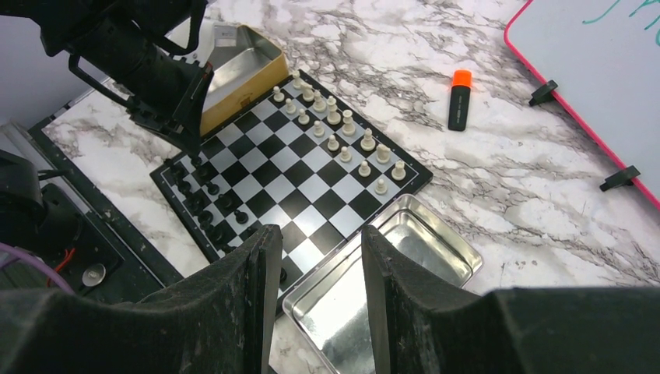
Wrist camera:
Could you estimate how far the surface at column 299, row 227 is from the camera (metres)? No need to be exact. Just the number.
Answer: 0.42
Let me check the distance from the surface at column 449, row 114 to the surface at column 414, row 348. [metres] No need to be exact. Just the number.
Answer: 0.48
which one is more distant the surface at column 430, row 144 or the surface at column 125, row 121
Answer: surface at column 125, row 121
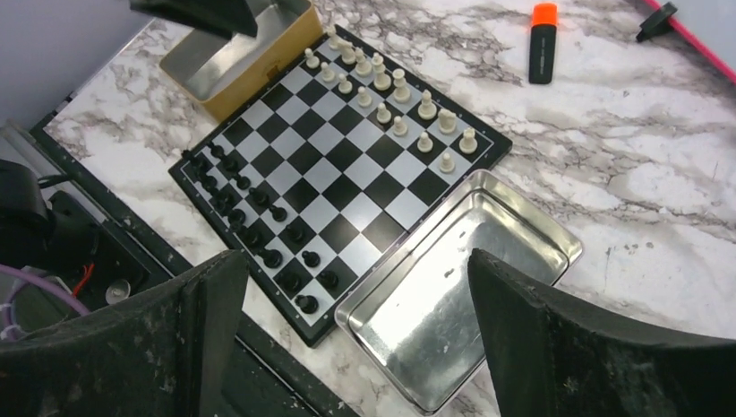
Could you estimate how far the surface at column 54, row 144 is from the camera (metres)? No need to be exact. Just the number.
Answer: 0.55
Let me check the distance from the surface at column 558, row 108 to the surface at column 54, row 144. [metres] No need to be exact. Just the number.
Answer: 0.67
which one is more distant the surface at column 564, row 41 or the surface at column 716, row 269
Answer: surface at column 564, row 41
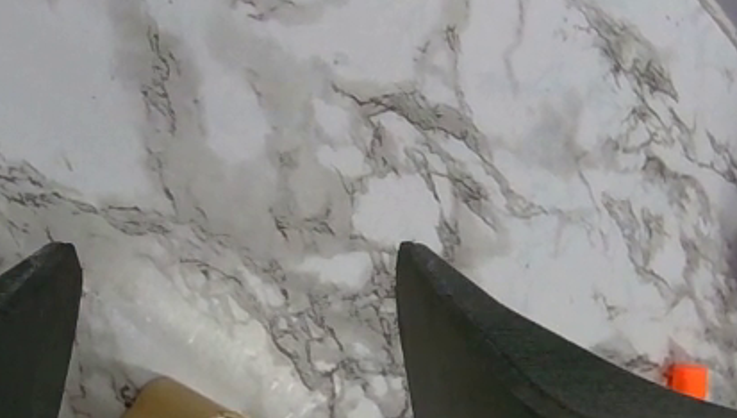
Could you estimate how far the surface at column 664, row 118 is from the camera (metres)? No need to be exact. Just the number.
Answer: 0.51
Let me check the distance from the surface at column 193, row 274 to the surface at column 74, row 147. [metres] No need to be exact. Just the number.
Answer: 0.07
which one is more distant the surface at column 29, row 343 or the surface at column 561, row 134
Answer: surface at column 561, row 134
